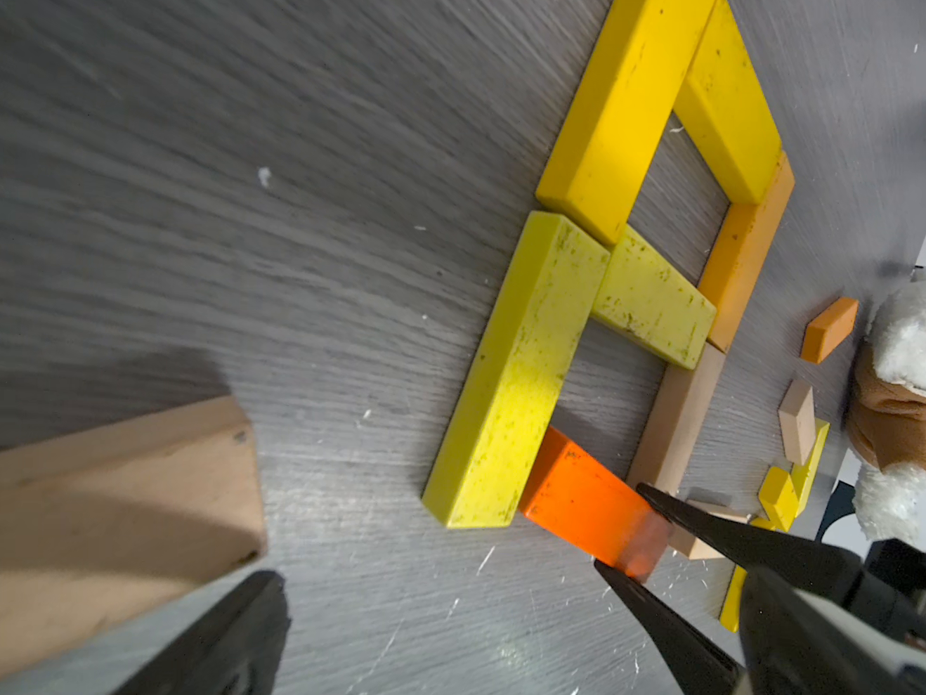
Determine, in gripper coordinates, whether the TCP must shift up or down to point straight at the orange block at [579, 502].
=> Down
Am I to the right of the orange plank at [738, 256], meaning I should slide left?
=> No
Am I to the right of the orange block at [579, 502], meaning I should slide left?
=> No
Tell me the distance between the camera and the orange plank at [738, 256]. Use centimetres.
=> 21.8 centimeters
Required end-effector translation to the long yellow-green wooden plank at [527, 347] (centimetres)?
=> 0.8 centimeters right, then 2.4 centimeters up, then 5.6 centimeters forward
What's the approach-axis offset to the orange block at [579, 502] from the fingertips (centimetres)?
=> 6.0 centimeters
